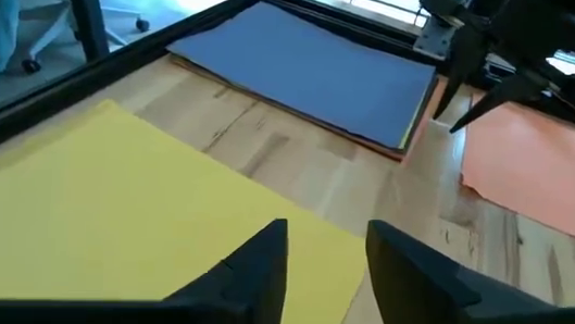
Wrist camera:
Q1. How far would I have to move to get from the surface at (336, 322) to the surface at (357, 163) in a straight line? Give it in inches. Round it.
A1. Estimated: 7 inches.

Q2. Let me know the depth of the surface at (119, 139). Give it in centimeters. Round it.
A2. Depth: 33 centimeters.

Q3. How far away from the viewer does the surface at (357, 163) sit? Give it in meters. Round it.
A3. I'd say 0.36 meters.

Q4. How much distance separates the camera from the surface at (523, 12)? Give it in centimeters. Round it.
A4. The camera is 28 centimeters from the surface at (523, 12).

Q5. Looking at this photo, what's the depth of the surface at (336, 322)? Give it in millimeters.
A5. Maybe 233 millimeters.

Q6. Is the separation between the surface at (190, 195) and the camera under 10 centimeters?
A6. no

